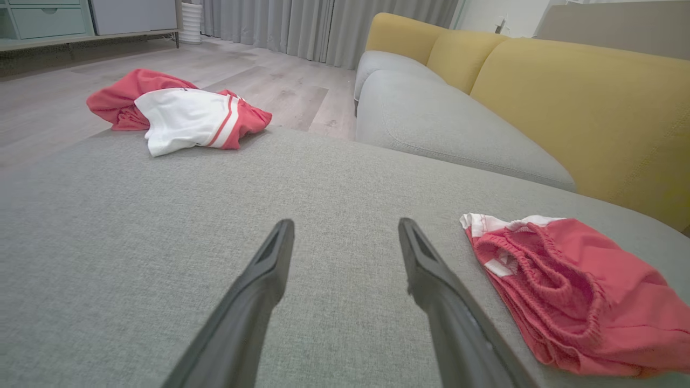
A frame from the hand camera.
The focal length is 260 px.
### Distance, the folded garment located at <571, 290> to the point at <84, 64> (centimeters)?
250.8

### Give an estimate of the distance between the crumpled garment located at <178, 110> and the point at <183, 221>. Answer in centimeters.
18.4

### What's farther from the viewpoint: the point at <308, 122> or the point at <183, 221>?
point at <308, 122>

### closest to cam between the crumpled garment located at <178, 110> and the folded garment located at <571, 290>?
folded garment

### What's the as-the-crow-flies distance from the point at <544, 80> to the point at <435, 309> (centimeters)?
123.9

